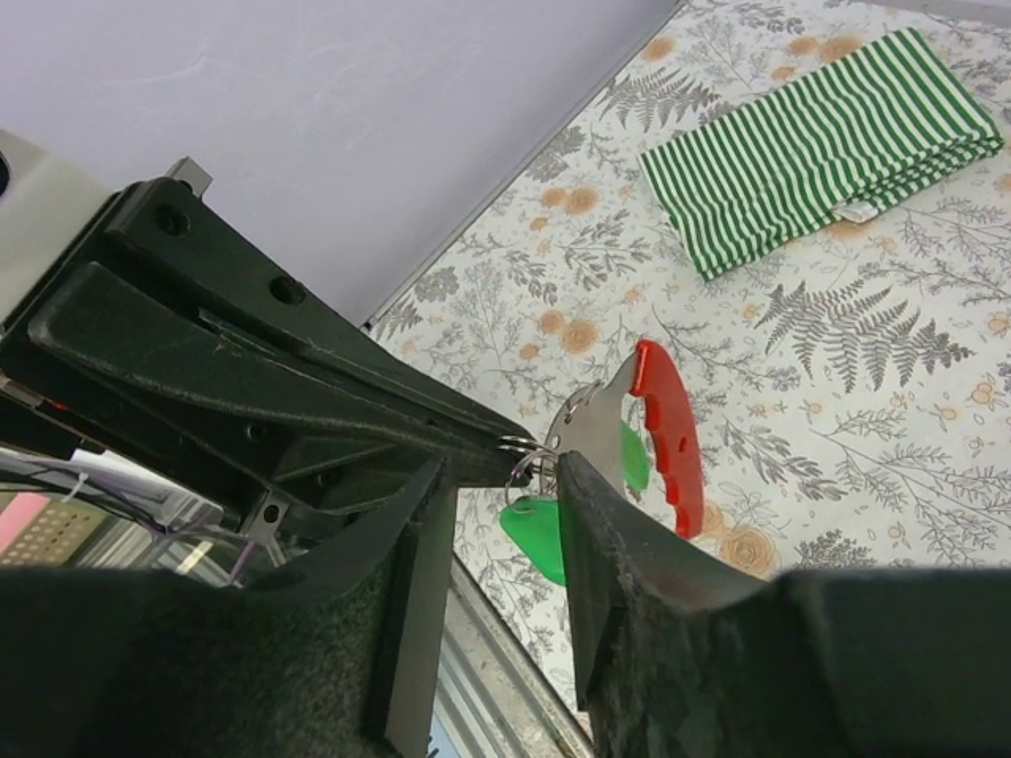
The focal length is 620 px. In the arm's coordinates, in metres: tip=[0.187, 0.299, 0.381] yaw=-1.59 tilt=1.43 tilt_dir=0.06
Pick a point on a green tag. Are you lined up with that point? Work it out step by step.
Green tag: at (528, 520)
Spot straight below the gripper: (756, 651)
Error right in the image ~ -0.009 m
Error up in the image ~ -0.004 m
Image right, in the arm's axes = (cos(yaw), sin(yaw)) = (cos(-1.59), sin(-1.59)) = (-0.019, -1.000)
Image up, in the arm's axes = (-sin(yaw), cos(yaw)) = (1.000, -0.019)
Move = error right * image right + error up * image up = -0.009 * (-0.019, -1.000) + (-0.004) * (1.000, -0.019) = (-0.004, 0.009) m
Target = tip + move = (0.187, 0.299) + (-0.004, 0.009) = (0.183, 0.308) m
Length of the move = sqrt((-0.004)**2 + 0.009**2) = 0.010 m
Lined up (within 0.02 m)? 0.010 < 0.02, so yes
